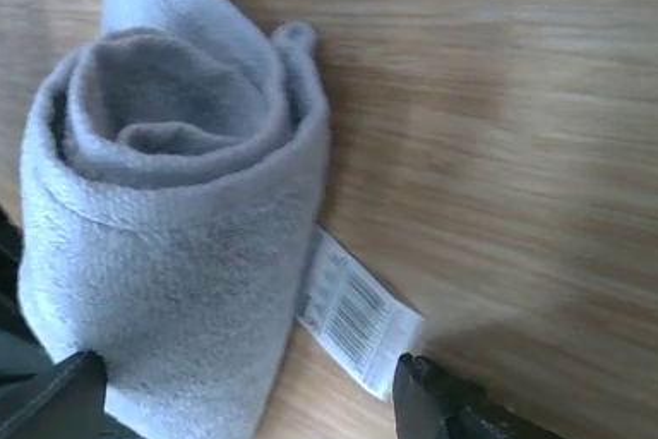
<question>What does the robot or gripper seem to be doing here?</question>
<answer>Handling a rolled cloth</answer>
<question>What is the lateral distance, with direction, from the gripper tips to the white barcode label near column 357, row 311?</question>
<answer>Right 2.6 cm.</answer>
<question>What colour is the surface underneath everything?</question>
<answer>The surface is a light brown wood colour.</answer>
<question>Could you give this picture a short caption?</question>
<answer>A rolled-up piece of soft grey fabric with a barcode tag rests on a wooden surface beside dark gripper fingers.</answer>
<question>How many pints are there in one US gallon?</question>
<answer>8 pints</answer>
